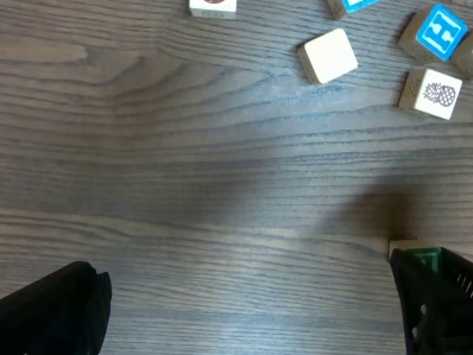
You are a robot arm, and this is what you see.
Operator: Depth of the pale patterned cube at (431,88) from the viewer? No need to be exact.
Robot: Around 278 mm
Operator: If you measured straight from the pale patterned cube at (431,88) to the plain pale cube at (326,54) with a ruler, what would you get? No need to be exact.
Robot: Around 82 mm
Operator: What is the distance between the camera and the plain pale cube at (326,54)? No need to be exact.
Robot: Around 264 mm
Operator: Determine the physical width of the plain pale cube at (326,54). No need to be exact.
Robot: Around 34 mm
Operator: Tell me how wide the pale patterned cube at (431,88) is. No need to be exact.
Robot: Around 38 mm
